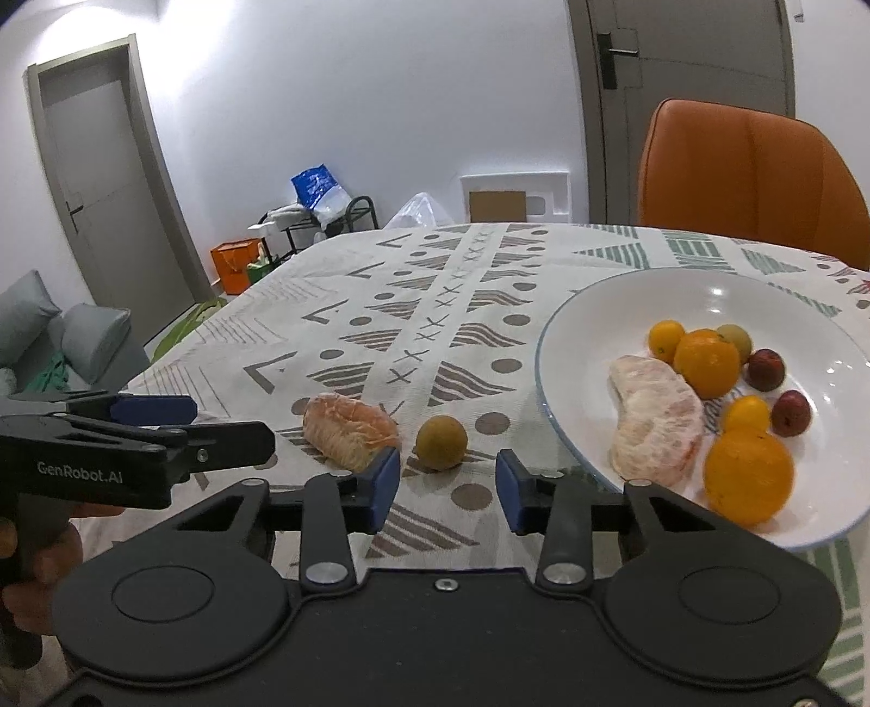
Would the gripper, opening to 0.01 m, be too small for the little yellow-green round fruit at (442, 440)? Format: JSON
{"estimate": true}
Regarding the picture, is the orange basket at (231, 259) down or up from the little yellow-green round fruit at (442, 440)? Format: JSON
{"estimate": "up"}
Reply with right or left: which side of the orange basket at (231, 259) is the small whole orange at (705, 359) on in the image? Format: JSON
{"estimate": "right"}
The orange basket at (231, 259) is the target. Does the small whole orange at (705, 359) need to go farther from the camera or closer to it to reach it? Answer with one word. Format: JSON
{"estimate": "farther"}
